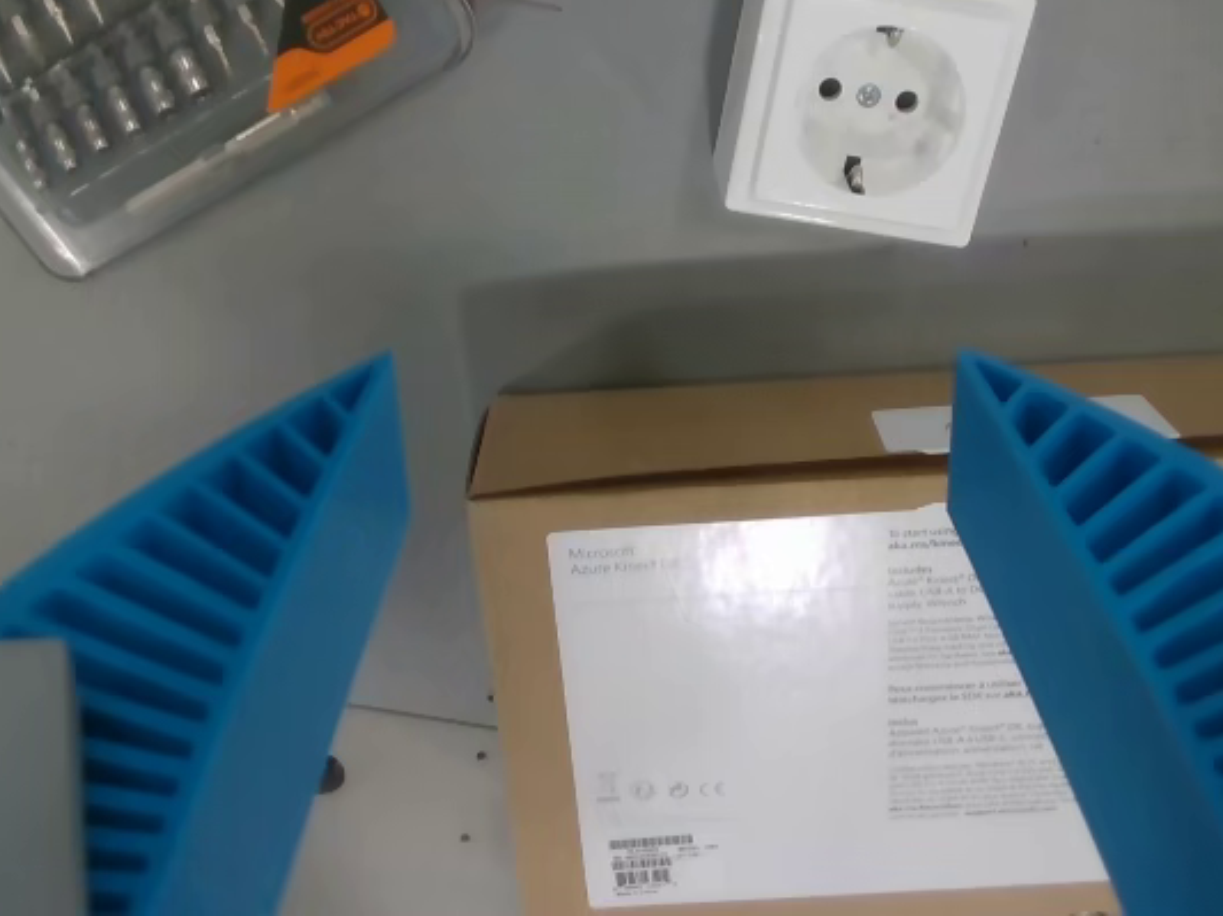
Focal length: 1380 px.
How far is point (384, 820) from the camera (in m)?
0.475
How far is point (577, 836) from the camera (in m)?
0.394
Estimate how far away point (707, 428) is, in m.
0.371
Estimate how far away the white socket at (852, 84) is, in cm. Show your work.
Actual span: about 6.4 cm
Endpoints: (736, 64), (1004, 112)
Span in the image = sqrt((1004 - 736)^2 + (112 - 64)^2) = 272 px
Depth = focal length * actual span / span in the image = 1380 * 6.4 / 272 = 32.5 cm
